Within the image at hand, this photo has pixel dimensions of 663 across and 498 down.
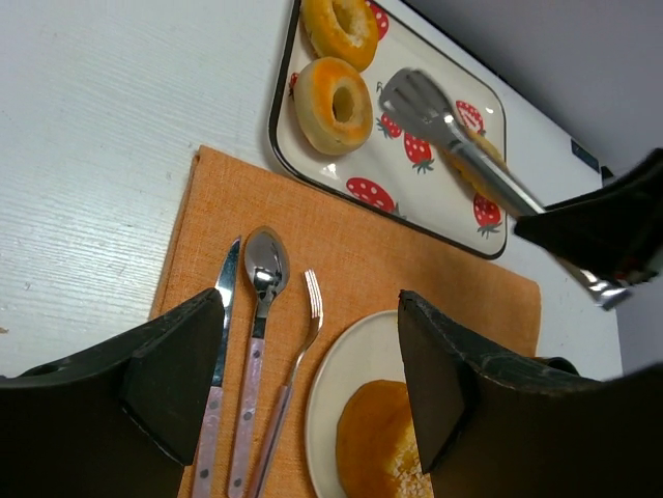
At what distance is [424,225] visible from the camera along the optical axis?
473mm

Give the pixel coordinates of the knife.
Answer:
[220, 342]

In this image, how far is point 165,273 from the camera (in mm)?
299

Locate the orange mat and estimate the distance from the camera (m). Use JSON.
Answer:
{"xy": [413, 259], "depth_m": 0.434}

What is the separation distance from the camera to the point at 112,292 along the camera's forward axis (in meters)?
0.282

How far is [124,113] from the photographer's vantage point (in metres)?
0.311

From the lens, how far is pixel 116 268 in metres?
0.287

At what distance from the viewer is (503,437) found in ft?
0.203

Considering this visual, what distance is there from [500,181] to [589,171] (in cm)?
57.8

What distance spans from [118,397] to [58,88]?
0.985 ft

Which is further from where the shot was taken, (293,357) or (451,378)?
(293,357)

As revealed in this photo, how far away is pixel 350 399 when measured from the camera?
35.6cm

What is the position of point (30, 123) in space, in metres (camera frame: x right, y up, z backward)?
(-0.200, 0.088, -0.275)

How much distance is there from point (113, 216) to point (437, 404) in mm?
273

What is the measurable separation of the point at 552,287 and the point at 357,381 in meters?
0.403

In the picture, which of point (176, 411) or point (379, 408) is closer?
point (176, 411)

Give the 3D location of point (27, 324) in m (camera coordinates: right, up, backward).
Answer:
(-0.186, -0.045, -0.253)

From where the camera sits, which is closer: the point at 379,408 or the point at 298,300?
the point at 379,408

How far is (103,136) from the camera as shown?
0.299 meters
